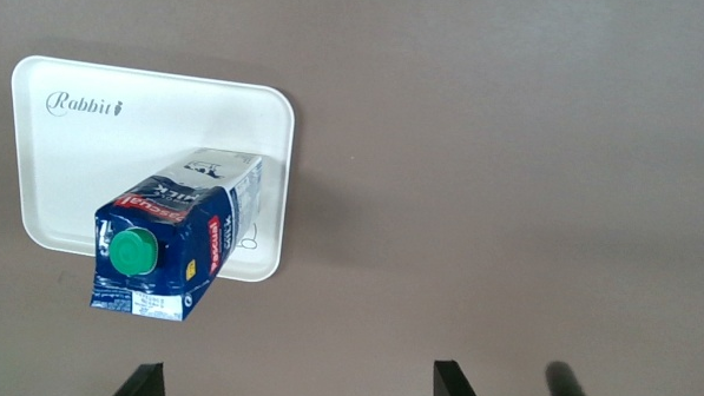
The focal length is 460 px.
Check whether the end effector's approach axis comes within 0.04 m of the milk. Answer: no
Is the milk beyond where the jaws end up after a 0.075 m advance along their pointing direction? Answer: yes
